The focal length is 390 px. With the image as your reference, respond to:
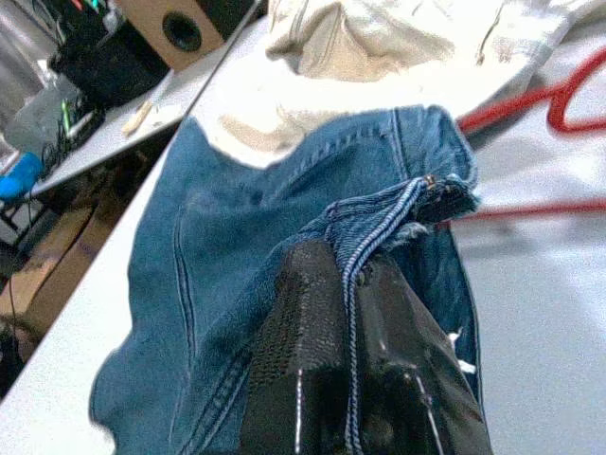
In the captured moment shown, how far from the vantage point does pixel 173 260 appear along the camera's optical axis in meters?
0.273

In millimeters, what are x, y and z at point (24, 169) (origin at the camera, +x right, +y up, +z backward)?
(-931, 218, -1249)

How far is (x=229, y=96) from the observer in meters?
0.501

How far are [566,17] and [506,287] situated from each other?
239mm

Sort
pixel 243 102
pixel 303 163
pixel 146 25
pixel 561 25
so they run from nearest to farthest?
1. pixel 303 163
2. pixel 561 25
3. pixel 243 102
4. pixel 146 25

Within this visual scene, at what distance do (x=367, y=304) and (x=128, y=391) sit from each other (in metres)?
0.286

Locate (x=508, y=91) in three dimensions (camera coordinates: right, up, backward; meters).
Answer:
(0.148, 0.105, -0.278)

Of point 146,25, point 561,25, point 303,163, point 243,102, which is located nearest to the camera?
point 303,163

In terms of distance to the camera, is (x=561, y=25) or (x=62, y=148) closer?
(x=561, y=25)

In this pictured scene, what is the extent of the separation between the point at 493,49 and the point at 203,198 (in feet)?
0.837

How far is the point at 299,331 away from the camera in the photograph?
61mm

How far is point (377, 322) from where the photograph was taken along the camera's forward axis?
0.204 ft

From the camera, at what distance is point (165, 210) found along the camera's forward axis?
0.294 metres

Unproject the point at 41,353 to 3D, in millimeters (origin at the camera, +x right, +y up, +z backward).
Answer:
(-375, -165, -539)

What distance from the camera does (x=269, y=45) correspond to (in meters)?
0.500

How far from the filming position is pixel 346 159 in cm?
20.8

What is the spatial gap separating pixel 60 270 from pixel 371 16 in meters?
1.189

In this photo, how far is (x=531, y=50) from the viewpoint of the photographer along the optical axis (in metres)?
0.264

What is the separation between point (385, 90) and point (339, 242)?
0.332m

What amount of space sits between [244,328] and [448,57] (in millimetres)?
339

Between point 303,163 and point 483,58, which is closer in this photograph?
point 303,163

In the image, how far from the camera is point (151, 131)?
0.885m
